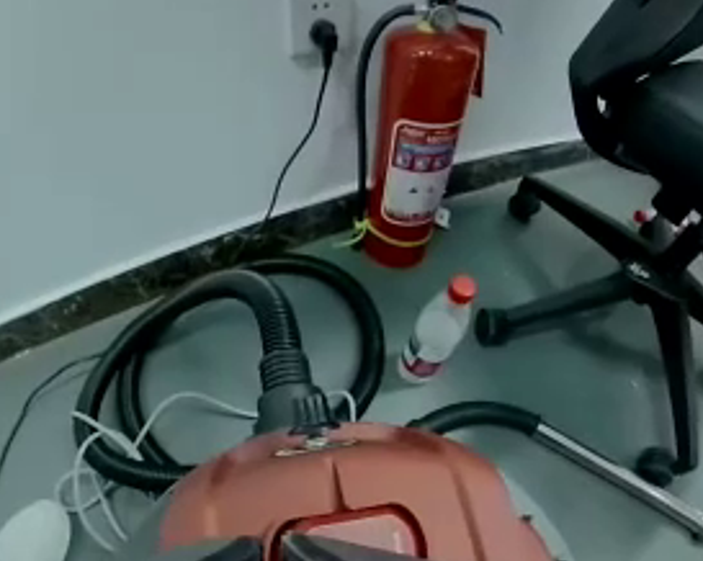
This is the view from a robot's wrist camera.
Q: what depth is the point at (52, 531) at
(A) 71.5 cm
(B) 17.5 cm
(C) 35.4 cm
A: C
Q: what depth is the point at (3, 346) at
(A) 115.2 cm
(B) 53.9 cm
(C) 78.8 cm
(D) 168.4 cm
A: B
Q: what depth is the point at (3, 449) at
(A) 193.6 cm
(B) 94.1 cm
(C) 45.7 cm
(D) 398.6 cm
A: C
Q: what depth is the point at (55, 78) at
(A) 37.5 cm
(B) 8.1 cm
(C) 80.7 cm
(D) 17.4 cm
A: A
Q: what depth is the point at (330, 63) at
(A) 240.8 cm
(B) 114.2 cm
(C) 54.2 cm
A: C
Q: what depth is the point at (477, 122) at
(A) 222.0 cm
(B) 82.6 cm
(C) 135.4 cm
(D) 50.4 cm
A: B
